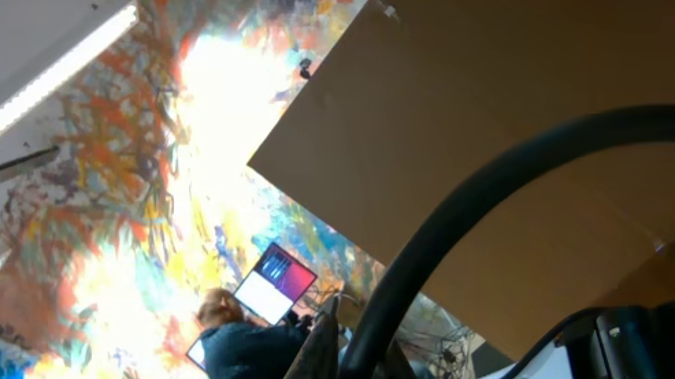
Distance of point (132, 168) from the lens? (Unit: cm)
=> 294.8 cm from the camera.
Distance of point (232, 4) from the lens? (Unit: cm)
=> 247.1 cm from the camera.
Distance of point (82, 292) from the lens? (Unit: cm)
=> 333.2 cm from the camera.
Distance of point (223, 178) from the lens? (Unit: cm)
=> 284.7 cm from the camera.
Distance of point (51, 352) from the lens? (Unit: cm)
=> 351.1 cm from the camera.
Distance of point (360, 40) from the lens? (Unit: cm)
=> 80.6 cm from the camera.
